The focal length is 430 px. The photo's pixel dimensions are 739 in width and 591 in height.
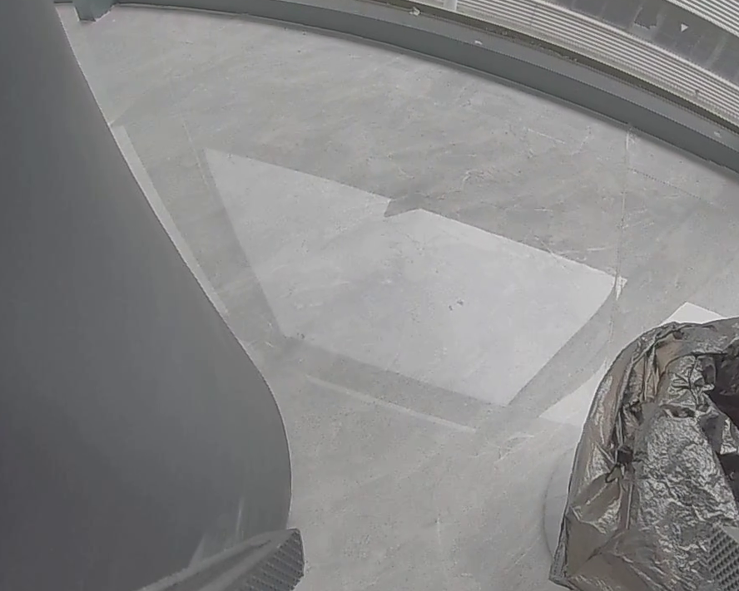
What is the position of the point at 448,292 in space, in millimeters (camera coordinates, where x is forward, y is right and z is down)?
(472, 87, -4)

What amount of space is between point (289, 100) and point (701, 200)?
2.216ft

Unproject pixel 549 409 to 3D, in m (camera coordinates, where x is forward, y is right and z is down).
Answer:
(0.402, 0.180, 0.118)

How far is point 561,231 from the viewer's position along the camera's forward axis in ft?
1.689

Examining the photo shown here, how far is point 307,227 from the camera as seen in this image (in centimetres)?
51.5

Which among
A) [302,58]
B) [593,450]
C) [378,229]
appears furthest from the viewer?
[302,58]

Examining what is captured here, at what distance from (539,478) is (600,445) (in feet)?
0.717

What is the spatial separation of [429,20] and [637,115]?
40.5cm

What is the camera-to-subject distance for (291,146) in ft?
1.913

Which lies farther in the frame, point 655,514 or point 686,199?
point 686,199

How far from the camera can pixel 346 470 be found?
0.384 m

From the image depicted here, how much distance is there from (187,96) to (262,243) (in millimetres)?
325

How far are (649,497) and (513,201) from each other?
1.480ft

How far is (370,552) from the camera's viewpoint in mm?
348

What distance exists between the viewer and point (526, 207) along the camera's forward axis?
53.3 centimetres

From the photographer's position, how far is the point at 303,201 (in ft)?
1.754

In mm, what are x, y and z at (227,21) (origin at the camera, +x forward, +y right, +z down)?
(762, -296, -514)

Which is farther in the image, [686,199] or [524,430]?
[686,199]

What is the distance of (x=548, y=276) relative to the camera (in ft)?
1.572

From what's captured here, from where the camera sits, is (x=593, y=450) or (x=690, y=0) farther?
(x=690, y=0)

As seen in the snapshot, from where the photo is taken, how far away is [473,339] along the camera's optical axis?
1.454 ft

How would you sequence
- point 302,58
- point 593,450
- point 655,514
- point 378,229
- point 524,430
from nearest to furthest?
point 655,514, point 593,450, point 524,430, point 378,229, point 302,58

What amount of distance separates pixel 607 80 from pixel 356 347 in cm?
63.0
